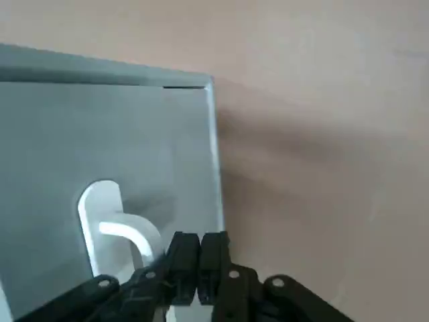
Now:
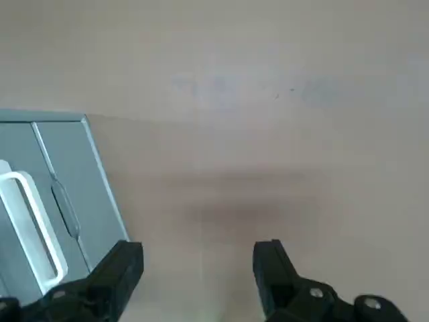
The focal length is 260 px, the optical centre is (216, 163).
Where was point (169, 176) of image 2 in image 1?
[318, 209]
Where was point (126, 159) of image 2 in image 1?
[256, 163]
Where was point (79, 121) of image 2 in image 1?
[203, 87]
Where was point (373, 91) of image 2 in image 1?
out of view
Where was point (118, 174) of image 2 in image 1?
[237, 181]
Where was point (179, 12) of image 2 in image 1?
out of view
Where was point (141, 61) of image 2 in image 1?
out of view
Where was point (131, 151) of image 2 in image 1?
[268, 152]
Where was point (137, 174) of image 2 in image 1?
[267, 189]
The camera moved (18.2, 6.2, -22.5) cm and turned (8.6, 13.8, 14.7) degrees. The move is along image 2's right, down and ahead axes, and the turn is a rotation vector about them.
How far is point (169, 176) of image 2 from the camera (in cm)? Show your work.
Match in image 1: (318, 209)
Lens distortion: small
Without the rotation = (318, 209) rotated by (-8.6, -13.8, -14.7) degrees = (266, 227)
Shift in x = 266 - 169 = 97 px
Pixels from centre = 266 - 216 = 50 px
Depth = (focal length * move right - pixels from centre * move ahead) / shift = (260 * 18.2 - 50 * (-22.5)) / 97 = (4732 - (-1125)) / 97 = 5857 / 97 = 60.4 cm
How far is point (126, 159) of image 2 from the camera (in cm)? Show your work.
Match in image 1: (256, 163)
Lens distortion: small
Without the rotation = (256, 163) rotated by (-8.6, -13.8, -14.7) degrees = (197, 200)
Shift in x = 197 - 126 = 71 px
Pixels from centre = 197 - 216 = -19 px
Depth = (focal length * move right - pixels from centre * move ahead) / shift = (260 * 18.2 - (-19) * (-22.5)) / 71 = (4732 - 427.5) / 71 = 4304.5 / 71 = 60.6 cm
